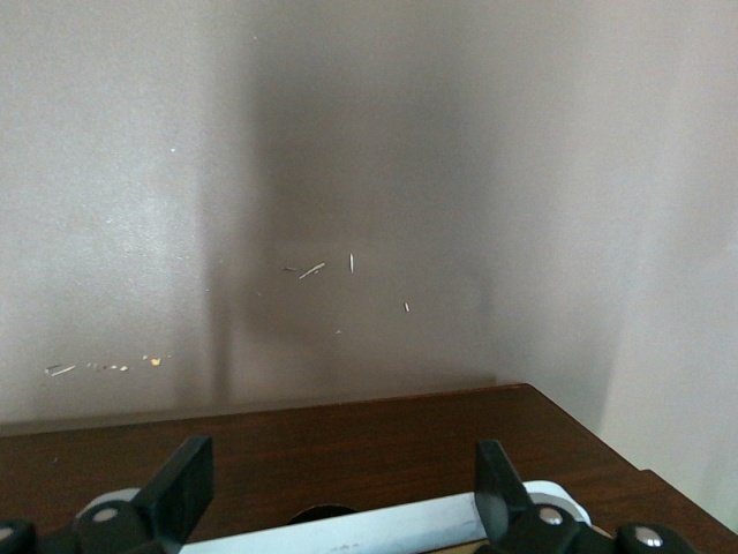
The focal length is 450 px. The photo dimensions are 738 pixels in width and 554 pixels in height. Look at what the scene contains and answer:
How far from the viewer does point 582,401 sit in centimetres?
35.4

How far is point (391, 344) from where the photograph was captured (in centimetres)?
29.1

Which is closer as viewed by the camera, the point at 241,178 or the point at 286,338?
the point at 241,178

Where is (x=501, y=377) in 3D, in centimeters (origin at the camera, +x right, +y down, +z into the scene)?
(9.3, 7.0, 32.4)

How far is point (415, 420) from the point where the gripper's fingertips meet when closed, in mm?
114

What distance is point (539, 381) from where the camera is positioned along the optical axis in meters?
0.336

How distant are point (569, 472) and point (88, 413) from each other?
0.263 m

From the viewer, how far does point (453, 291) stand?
11.58 inches

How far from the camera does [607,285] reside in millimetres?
328

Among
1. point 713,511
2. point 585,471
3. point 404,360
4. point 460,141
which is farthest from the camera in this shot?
point 713,511

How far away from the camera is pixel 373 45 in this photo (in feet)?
0.782

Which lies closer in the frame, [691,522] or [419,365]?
[691,522]

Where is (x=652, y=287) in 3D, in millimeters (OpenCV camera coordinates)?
(215, 5, 341)

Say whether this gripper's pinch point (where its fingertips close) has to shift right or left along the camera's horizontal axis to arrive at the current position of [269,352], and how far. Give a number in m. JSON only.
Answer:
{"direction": "left", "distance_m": 0.052}

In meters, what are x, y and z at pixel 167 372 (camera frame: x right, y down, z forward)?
(-0.117, 0.051, 0.254)

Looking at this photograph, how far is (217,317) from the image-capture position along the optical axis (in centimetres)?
25.4

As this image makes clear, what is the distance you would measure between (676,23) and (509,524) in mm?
328

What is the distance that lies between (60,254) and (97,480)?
0.111 m

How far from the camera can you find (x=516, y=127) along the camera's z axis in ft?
0.901

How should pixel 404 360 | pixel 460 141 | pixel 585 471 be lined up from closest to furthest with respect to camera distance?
pixel 585 471
pixel 460 141
pixel 404 360

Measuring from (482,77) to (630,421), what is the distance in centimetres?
30.7

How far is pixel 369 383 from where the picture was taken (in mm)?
294

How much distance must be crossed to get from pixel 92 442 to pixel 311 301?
0.443ft

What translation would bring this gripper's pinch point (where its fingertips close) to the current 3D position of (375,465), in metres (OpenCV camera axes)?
(0.012, 0.031, 0.062)

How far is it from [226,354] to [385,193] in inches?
5.23

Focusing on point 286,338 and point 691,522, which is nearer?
point 691,522

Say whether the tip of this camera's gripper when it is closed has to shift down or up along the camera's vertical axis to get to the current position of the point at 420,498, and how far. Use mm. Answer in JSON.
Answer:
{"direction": "down", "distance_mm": 38}
